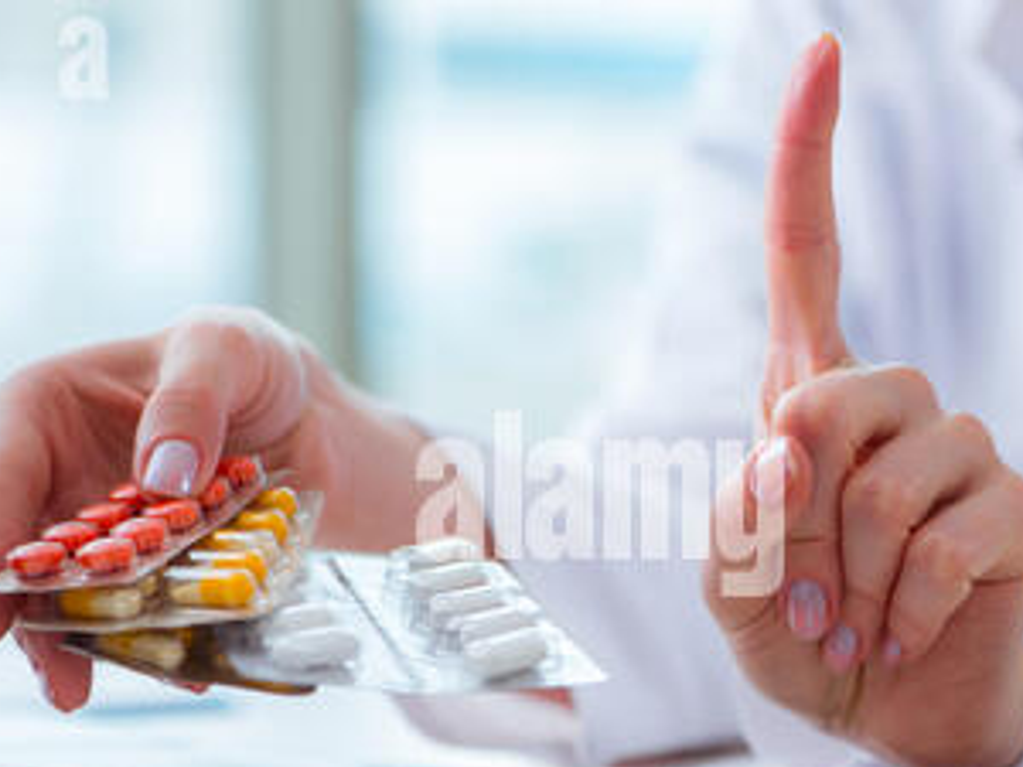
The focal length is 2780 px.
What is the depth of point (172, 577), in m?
0.600
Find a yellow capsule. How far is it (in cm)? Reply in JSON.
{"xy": [213, 588], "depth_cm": 59.6}
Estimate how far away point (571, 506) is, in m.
0.830
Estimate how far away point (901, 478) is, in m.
0.663
